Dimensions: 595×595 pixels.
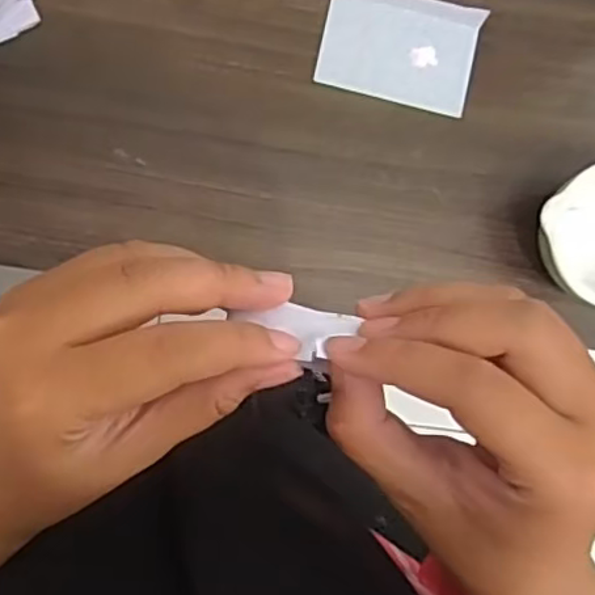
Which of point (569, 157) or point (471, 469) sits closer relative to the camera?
point (471, 469)

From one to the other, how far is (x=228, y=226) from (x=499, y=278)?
0.204m

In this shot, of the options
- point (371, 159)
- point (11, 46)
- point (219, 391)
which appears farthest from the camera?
point (371, 159)

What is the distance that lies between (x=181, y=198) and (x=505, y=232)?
0.767 ft

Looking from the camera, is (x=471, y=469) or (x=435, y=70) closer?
(x=471, y=469)

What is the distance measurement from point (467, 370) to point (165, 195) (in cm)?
35.8

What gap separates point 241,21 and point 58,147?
0.505 ft

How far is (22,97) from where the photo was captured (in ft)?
1.608

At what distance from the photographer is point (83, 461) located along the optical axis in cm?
19.4

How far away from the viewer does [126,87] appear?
1.654 ft

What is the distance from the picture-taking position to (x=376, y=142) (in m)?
0.544

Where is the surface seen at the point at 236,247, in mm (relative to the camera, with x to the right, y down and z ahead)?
(-43, -35, 518)

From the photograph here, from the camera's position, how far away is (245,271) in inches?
7.98

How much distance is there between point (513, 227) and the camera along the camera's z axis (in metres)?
0.562

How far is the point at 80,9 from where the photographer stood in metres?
0.495

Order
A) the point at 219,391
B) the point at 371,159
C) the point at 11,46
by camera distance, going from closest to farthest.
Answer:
the point at 219,391 → the point at 11,46 → the point at 371,159

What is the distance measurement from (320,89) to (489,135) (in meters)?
0.126

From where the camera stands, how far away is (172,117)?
0.513 metres

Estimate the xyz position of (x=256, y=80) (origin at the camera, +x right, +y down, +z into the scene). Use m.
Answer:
(-0.030, -0.151, 0.524)

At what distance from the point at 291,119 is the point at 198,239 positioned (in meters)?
0.107

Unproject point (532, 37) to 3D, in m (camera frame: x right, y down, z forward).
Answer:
(0.166, -0.187, 0.565)

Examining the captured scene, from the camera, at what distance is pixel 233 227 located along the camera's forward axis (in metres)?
0.520

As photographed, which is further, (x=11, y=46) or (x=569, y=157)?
(x=569, y=157)
